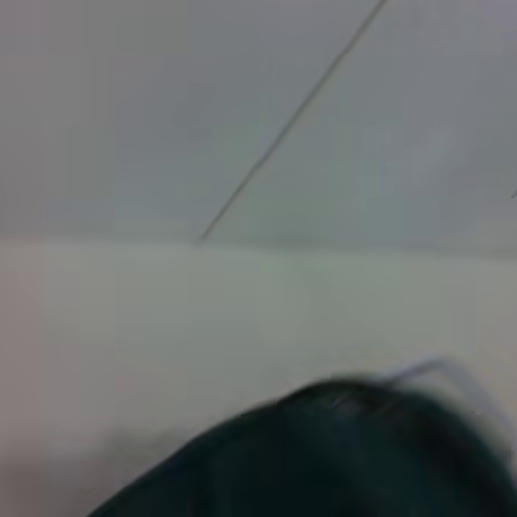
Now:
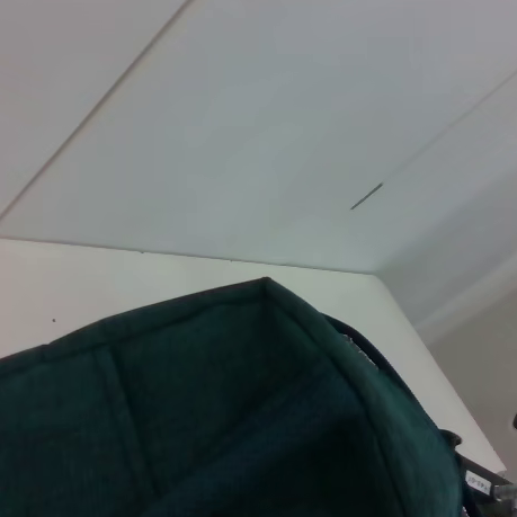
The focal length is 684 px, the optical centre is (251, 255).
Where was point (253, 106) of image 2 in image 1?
[421, 109]
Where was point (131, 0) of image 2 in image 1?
[318, 39]
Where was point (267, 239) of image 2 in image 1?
[437, 226]
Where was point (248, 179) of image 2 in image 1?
[417, 173]
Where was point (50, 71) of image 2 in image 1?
[255, 103]
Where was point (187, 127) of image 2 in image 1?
[363, 134]
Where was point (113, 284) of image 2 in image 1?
[303, 273]
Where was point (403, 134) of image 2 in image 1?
out of view
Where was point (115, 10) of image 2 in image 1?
[306, 49]
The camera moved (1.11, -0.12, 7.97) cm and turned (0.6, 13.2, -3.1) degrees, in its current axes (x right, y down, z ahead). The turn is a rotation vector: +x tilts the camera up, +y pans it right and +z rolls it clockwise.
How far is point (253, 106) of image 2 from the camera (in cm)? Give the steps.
Match in image 1: (421, 109)
Lens distortion: small
Without the rotation = (421, 109) rotated by (-0.6, -13.2, 3.1) degrees = (267, 126)
Disparity in y = 126 - 106 = 20 px
Pixels from centre = 126 - 255 = -129 px
Depth = (focal length * move down - pixels from centre * move ahead) / disparity = (684 * (-0.12) - (-129) * 7.97) / 20 = (-82.08 - (-1028.13)) / 20 = 946.05 / 20 = 47.3 cm
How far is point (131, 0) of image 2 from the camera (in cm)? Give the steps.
Match in image 1: (318, 39)
Lens distortion: small
Without the rotation = (318, 39) rotated by (-0.6, -13.2, 3.1) degrees = (171, 46)
Disparity in y = 46 - 0 = 46 px
Pixels from centre = 46 - 255 = -209 px
Depth = (focal length * move down - pixels from centre * move ahead) / disparity = (684 * (-0.12) - (-209) * 7.97) / 46 = (-82.08 - (-1665.73)) / 46 = 1583.65 / 46 = 34.4 cm
